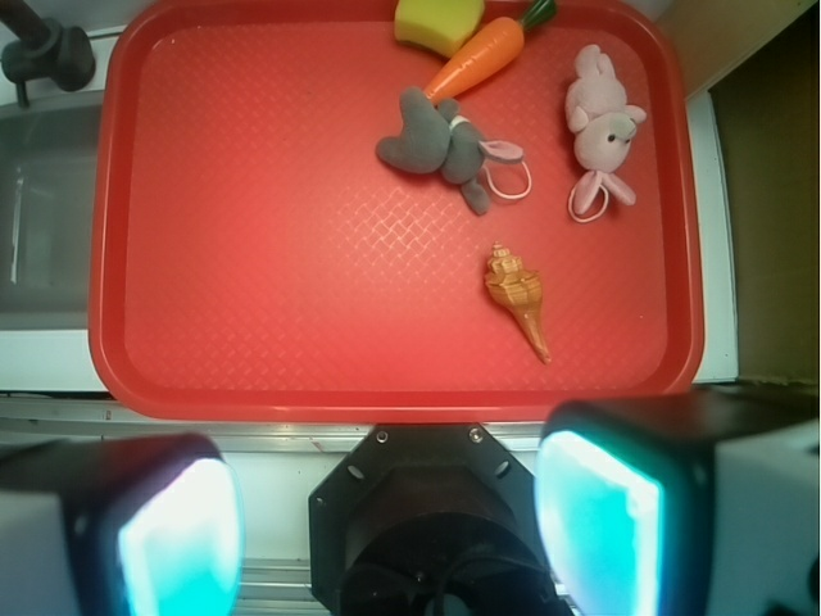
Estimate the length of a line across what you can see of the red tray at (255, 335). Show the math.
True size: about 41.2 cm
Edges: (95, 211), (694, 211)
Apparent size = 694 - 95 = 599 px
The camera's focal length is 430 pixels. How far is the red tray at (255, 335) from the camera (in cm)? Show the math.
Depth = focal length * true size / apparent size = 430 * 41.2 / 599 = 29.6 cm
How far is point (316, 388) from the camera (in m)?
0.28
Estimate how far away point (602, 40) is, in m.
0.30
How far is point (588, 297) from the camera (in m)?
0.29
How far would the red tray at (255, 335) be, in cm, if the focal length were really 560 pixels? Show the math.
Depth = focal length * true size / apparent size = 560 * 41.2 / 599 = 38.5 cm
